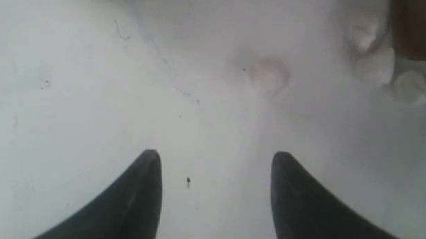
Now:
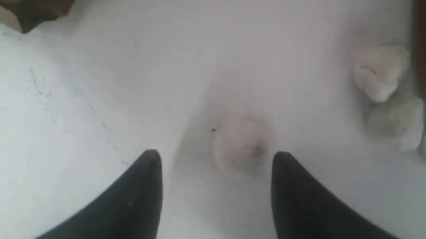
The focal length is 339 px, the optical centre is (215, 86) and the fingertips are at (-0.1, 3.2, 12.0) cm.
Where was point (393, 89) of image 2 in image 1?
[373, 39]
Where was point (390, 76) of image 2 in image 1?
[371, 31]
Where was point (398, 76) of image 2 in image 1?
[375, 30]
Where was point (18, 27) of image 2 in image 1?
out of view
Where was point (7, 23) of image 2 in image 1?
out of view
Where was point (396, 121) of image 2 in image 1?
[375, 65]
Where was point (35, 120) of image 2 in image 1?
[116, 57]
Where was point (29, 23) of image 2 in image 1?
out of view
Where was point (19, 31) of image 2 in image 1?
out of view
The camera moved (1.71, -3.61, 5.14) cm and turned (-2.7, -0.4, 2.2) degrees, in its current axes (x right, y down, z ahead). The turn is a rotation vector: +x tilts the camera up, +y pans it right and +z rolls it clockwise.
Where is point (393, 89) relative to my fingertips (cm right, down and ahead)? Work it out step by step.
In image 1: (373, 39)
Lens distortion: small
Without the rotation = (373, 39) rotated by (2.7, 0.4, -2.2) degrees = (375, 16)
Disparity in y = 16 − 89 = -73 px
Pixels from centre = 16 − 86 = -70 px
Depth = (focal length × move down − pixels from centre × move ahead) ÷ disparity = (339 × (-3.61) − (-70) × 5.14) ÷ (-73) = (-1223.79 − (-359.8)) ÷ (-73) = -863.99 ÷ (-73) = 11.8 cm
Right of the camera = (x − centre x) × depth ÷ focal length = (393 − 215) × 11.8 ÷ 339 = 6.2 cm
Down from the camera = (y − centre y) × depth ÷ focal length = (89 − 86) × 11.8 ÷ 339 = 0.1 cm
Offset = (right, down, depth) − fingertips = (6.2, 0.1, 11.8) − (-0.1, 3.2, 12.0) = (6.3, -3.1, -0.2) cm
Would closing now pinch that exact spot? no
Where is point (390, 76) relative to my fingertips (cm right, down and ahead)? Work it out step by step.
In image 1: (371, 31)
Lens distortion: small
Without the rotation = (371, 31) rotated by (2.7, 0.4, -2.2) degrees = (373, 8)
Disparity in y = 8 − 76 = -68 px
Pixels from centre = 8 − 86 = -78 px
Depth = (focal length × move down − pixels from centre × move ahead) ÷ disparity = (339 × (-3.61) − (-78) × 5.14) ÷ (-68) = (-1223.79 − (-400.92)) ÷ (-68) = -822.87 ÷ (-68) = 12.1 cm
Right of the camera = (x − centre x) × depth ÷ focal length = (390 − 215) × 12.1 ÷ 339 = 6.2 cm
Down from the camera = (y − centre y) × depth ÷ focal length = (76 − 86) × 12.1 ÷ 339 = -0.4 cm
Offset = (right, down, depth) − fingertips = (6.2, -0.4, 12.1) − (-0.1, 3.2, 12.0) = (6.3, -3.6, 0.1) cm
Would closing now pinch that exact spot? no
